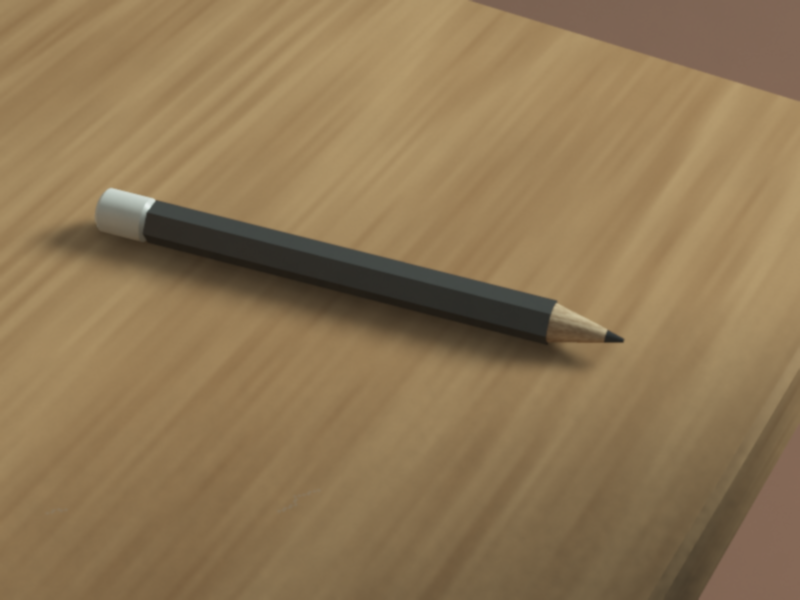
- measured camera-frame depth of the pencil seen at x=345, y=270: 45.7 centimeters
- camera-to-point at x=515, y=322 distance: 44.8 centimeters
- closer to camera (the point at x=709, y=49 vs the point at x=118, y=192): The point at x=118, y=192
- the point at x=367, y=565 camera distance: 39.9 centimeters
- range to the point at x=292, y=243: 46.1 centimeters
